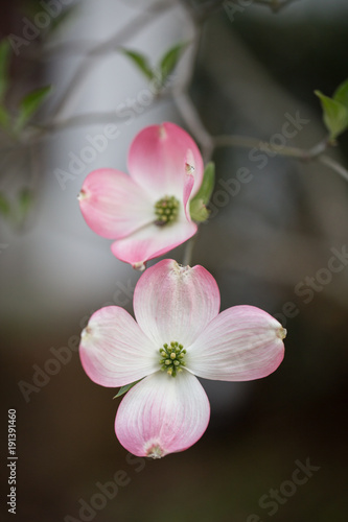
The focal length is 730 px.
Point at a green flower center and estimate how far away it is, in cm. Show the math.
Pixel: (172, 358)
Opposite edges: (171, 376), (174, 341)
Apparent span = √((174 - 171)² + (376 - 341)²) = 35 px
Real span ≈ 1.3 cm
Distance from the camera = focal length × real span / apparent span = 730 × 1.3 / 35 = 27.1 cm
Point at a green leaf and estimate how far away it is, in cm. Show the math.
Pixel: (203, 195)
Opposite edges: (196, 220), (212, 163)
Apparent span = √((212 - 196)² + (220 - 163)²) = 59 px
Real span ≈ 2.3 cm
Distance from the camera = focal length × real span / apparent span = 730 × 2.3 / 59 = 28.5 cm
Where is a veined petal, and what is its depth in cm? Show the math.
Pixel: (237, 346)
Opposite edges: (186, 362), (285, 331)
Apparent span = √((285 - 186)² + (362 - 331)²) = 104 px
Real span ≈ 3.8 cm
Distance from the camera = focal length × real span / apparent span = 730 × 3.8 / 104 = 26.7 cm
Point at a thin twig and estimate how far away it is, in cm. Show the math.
Pixel: (271, 147)
Opposite edges: (212, 139), (323, 151)
Apparent span = √((323 - 212)² + (151 - 139)²) = 112 px
Real span ≈ 5.0 cm
Distance from the camera = focal length × real span / apparent span = 730 × 5.0 / 112 = 32.6 cm
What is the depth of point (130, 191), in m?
0.33
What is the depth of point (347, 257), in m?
0.45
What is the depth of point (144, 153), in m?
0.33
